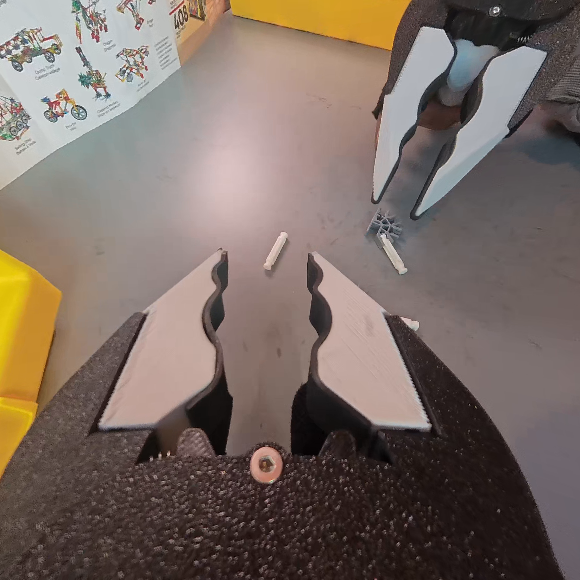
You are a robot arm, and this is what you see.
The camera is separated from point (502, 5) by 6.3 in.
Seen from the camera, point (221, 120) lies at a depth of 11.4 in.
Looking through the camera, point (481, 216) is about 9.3 in away.
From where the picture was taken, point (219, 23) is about 15.7 in away.
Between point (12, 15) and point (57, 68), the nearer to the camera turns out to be point (12, 15).
